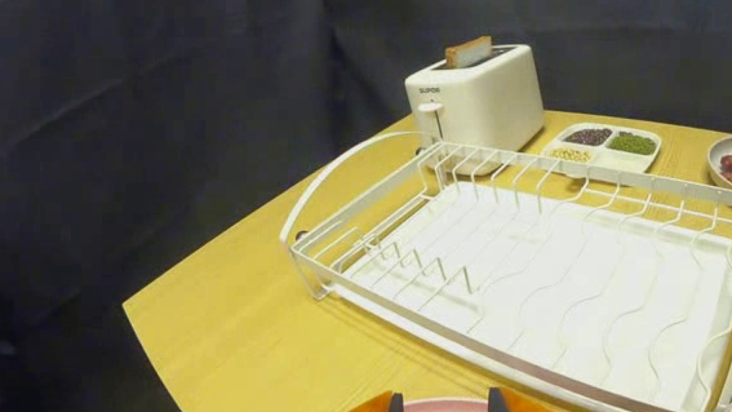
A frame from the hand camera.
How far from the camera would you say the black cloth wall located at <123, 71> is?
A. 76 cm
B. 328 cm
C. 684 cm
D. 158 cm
A.

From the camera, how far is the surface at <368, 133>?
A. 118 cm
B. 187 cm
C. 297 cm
A.

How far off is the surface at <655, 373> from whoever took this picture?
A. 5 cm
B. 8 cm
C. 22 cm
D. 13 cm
C.

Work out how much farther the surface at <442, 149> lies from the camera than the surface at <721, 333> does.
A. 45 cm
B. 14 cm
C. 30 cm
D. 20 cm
C.

